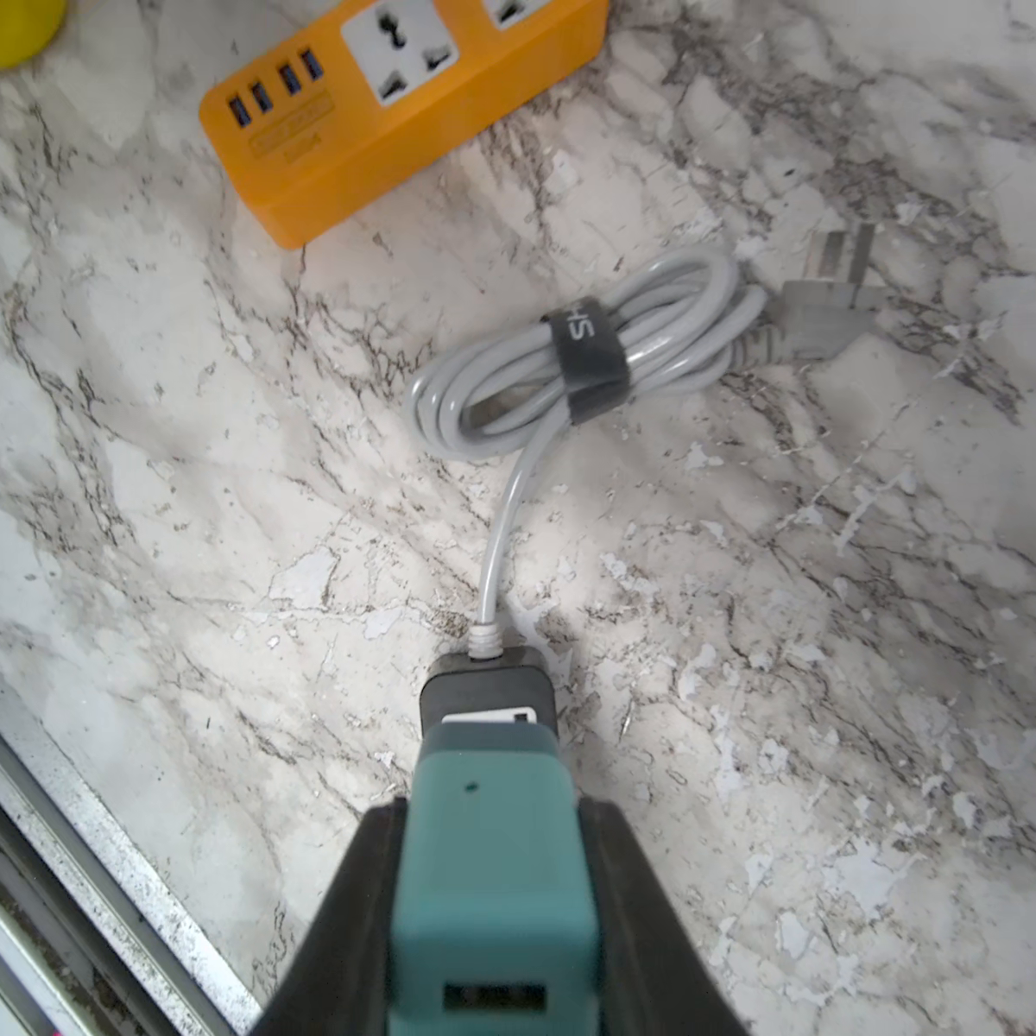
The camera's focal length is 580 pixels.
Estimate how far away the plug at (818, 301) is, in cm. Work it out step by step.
Physical span: about 3.8 cm
Edges: (787, 281), (865, 333)
Span in the image = sqrt((865 - 787)^2 + (333 - 281)^2) = 94 px
Depth = focal length * physical span / span in the image = 580 * 3.8 / 94 = 23.4 cm
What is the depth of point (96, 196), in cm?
24.8
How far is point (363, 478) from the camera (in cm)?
24.1
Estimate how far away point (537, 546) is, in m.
0.24
